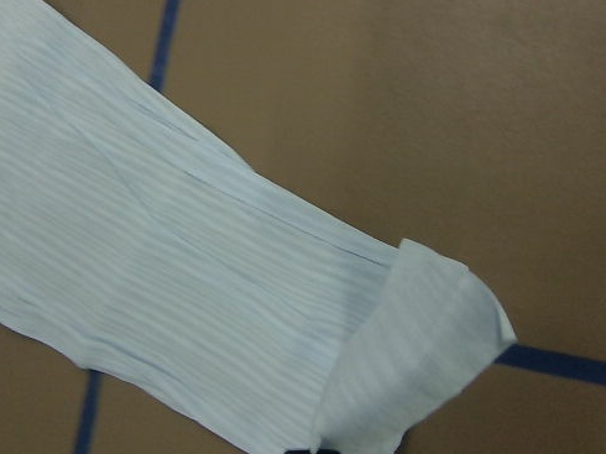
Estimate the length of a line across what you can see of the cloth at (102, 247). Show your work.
Real size ≈ 15.0 cm
Endpoints: (42, 340), (188, 116)
Size in the image = √((188 - 42)² + (340 - 116)²) = 267 px
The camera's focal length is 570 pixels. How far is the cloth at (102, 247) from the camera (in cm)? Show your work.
Depth = focal length × real size / size in the image = 570 × 15.0 / 267 = 32.0 cm
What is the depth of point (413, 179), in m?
0.28
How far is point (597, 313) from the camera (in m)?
0.25
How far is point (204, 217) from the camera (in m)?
0.31
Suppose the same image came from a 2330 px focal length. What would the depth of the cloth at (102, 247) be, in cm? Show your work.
Depth = focal length × real size / size in the image = 2330 × 15.0 / 267 = 130.9 cm
